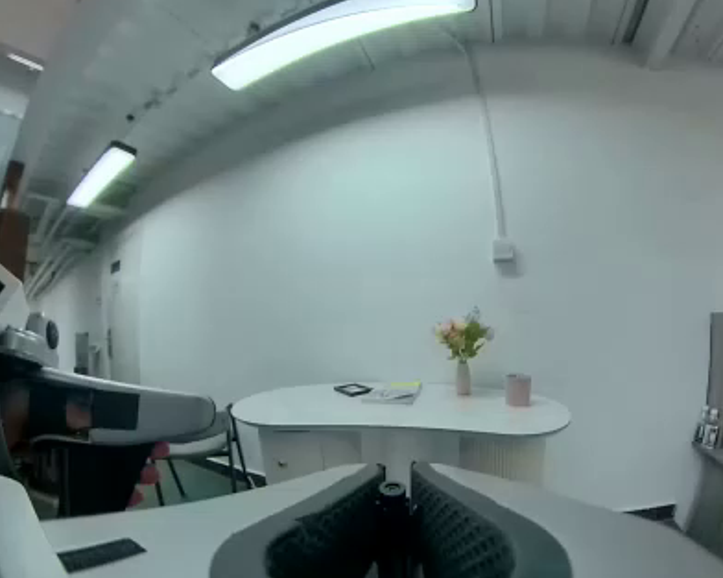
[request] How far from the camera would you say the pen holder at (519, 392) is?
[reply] Roughly 31.0 in.
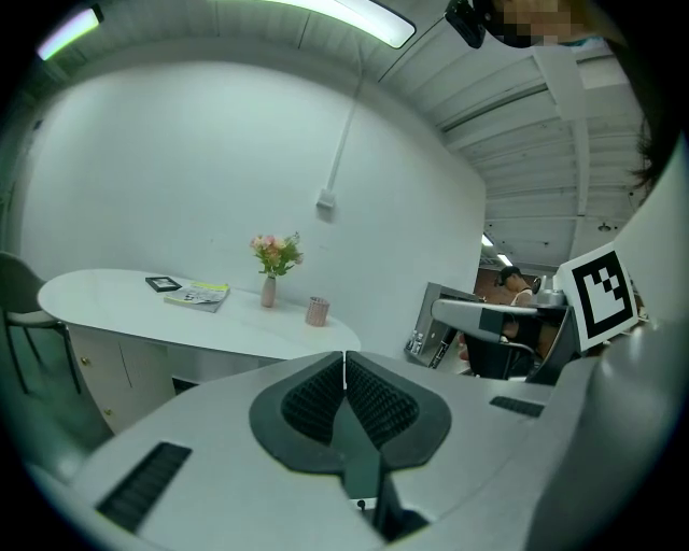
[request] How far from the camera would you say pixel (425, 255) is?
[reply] Roughly 49.5 in.
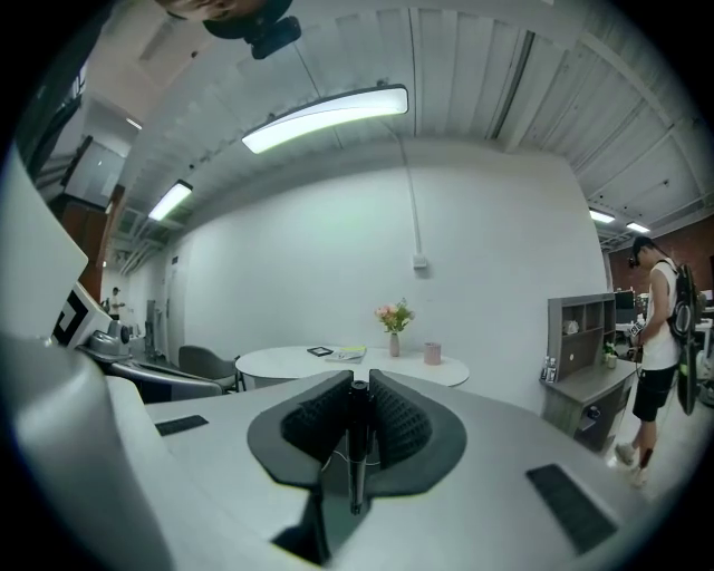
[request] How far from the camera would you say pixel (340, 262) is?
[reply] Roughly 51.4 in.
